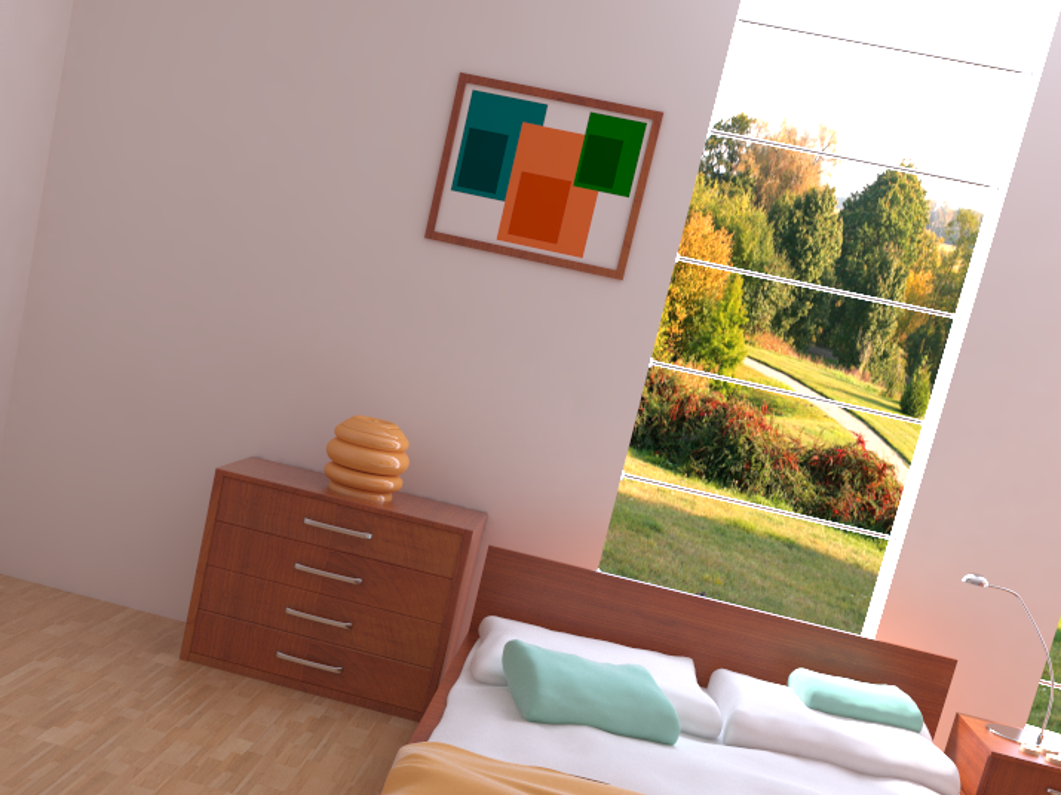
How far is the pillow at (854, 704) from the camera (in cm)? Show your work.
Edge pixels: (787, 685), (921, 713)
Physical span ≈ 38.6 cm
Span in the image = √((921 − 787)² + (713 − 685)²) = 137 px
Focal length ≈ 1320 px
Distance = focal length × physical span ÷ span in the image = 1320 × 38.6 ÷ 137 = 371.9 cm
